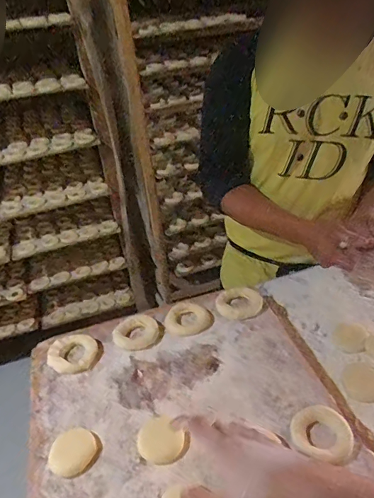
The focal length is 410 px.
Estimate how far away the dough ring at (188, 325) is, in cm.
74.1
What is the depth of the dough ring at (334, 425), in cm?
54.3
